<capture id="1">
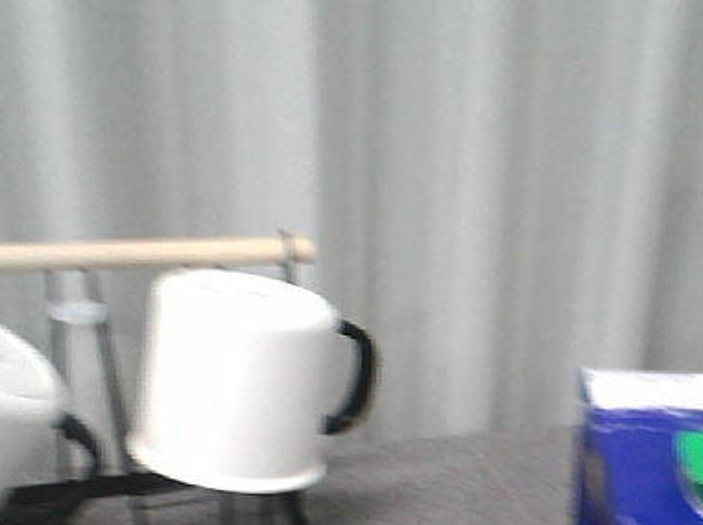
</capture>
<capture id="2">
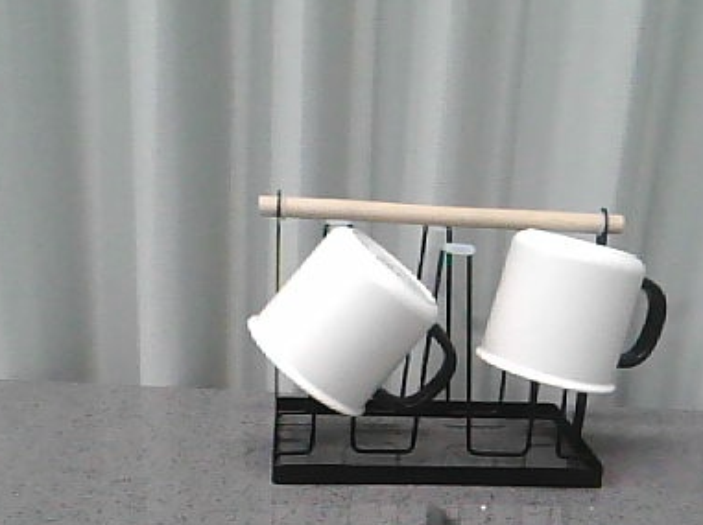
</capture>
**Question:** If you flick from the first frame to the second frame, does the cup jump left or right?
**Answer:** right

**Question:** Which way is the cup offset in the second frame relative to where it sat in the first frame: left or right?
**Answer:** right

